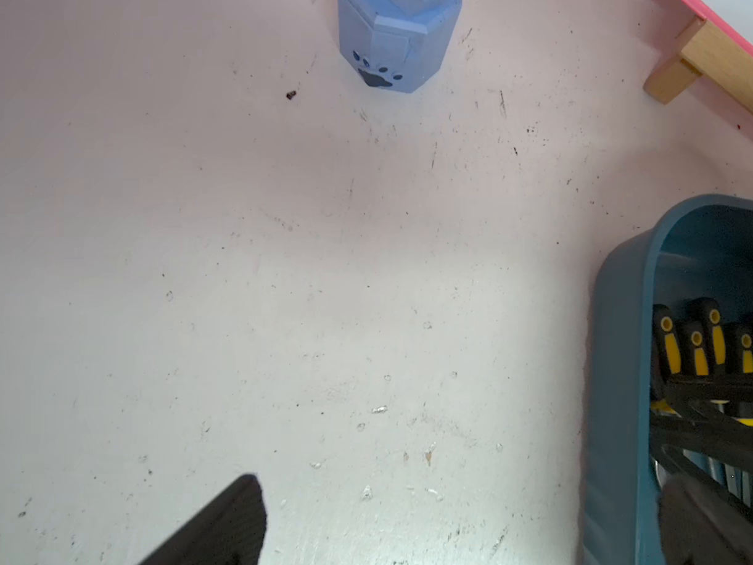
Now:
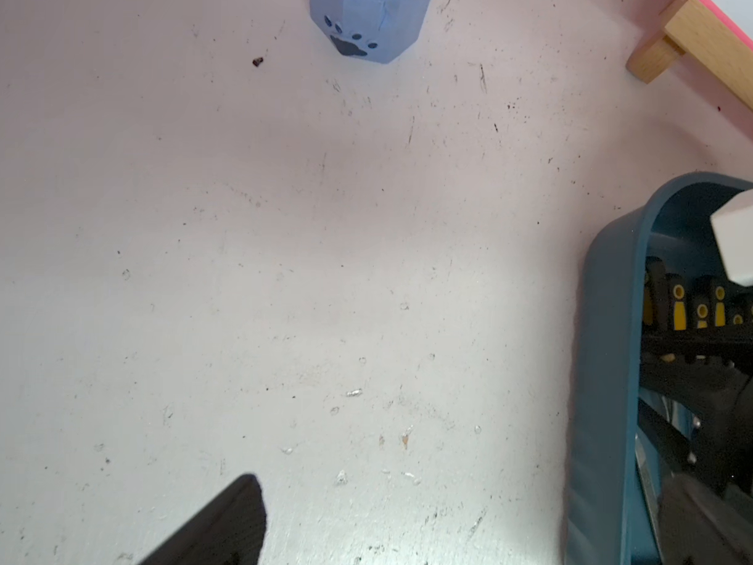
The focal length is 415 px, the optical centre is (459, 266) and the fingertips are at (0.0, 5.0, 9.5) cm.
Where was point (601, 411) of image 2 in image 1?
[613, 437]
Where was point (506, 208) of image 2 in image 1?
[525, 229]
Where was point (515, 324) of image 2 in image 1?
[535, 342]
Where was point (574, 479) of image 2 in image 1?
[588, 504]
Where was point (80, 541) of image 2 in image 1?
[124, 548]
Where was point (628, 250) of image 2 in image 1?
[638, 269]
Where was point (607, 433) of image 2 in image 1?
[620, 461]
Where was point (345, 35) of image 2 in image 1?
[372, 68]
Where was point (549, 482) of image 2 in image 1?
[570, 501]
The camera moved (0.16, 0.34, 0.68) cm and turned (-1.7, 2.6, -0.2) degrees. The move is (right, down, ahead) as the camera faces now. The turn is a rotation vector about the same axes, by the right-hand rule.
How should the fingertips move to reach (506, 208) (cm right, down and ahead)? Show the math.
In image 1: (525, 229)
Lens distortion: small
With the camera's turn undone = (525, 229) rotated by (1.7, -2.6, 0.2) degrees = (506, 217)
Disparity in y = 217 − 208 = 9 px, too small to triangulate
Depth ≈ 24.0 cm
Right of the camera ≈ 2.7 cm
Down from the camera ≈ -3.1 cm
From the fingertips = (right, down, depth) − fingertips = (2.7, -3.1, 24.0) − (0.0, 5.0, 9.5) = (2.7, -8.1, 14.5) cm
If I closed now, would that point be between the fingertips? no
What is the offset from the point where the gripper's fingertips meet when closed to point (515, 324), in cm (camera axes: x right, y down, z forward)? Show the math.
In image 1: (535, 342)
Lens distortion: small
With the camera's turn undone = (535, 342) rotated by (1.7, -2.6, 0.2) degrees = (515, 329)
Disparity in y = 329 − 324 = 5 px, too small to triangulate
Depth ≈ 23.5 cm
Right of the camera ≈ 3.2 cm
Down from the camera ≈ 3.1 cm
From the fingertips = (right, down, depth) − fingertips = (3.2, 3.1, 23.5) − (0.0, 5.0, 9.5) = (3.2, -1.9, 14.0) cm
If I closed now, would that point be between the fingertips? no
